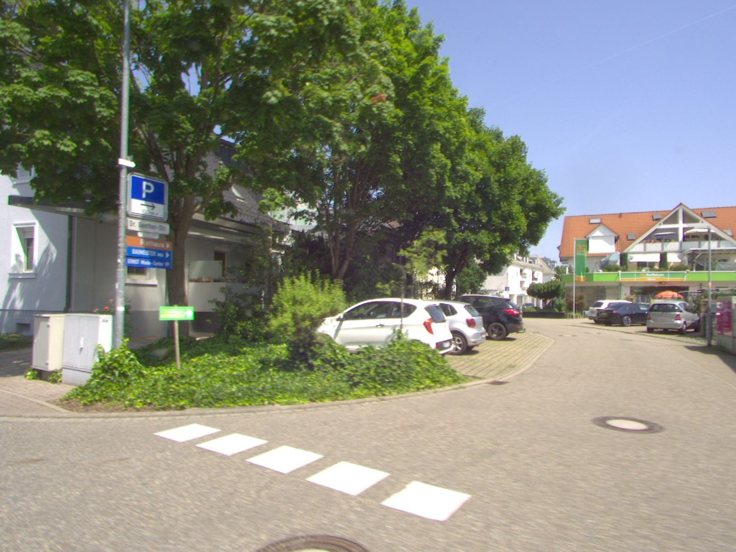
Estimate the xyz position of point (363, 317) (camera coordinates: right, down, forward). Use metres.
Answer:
(-0.08, 0.96, 10.94)

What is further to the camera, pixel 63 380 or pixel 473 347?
pixel 473 347

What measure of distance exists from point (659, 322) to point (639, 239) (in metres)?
29.5

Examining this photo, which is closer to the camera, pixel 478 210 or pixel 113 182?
pixel 113 182

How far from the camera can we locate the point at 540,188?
24461 millimetres

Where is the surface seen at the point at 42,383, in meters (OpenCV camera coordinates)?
(-5.25, 1.68, 7.59)

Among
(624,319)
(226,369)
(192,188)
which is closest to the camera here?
(226,369)

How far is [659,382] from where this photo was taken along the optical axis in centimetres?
831

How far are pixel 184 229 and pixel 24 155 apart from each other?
2.88 metres

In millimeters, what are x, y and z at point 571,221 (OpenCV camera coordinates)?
(25611, -6537, 56264)

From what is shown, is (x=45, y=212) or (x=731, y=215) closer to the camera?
(x=45, y=212)

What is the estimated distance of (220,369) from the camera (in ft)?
26.1

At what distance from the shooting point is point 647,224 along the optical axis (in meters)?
51.2

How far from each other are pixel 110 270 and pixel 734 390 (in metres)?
15.7

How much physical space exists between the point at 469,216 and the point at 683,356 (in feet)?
29.0

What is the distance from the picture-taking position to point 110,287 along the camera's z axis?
14104 mm

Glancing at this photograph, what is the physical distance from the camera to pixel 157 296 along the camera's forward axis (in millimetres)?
15723

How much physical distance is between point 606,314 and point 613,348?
1666 centimetres

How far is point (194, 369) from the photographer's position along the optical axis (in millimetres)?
7692

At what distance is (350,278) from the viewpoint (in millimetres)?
15834

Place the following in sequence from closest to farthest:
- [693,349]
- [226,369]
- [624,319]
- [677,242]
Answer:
[226,369]
[693,349]
[624,319]
[677,242]

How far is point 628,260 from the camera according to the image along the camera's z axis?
1641 inches

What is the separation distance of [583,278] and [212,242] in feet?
105
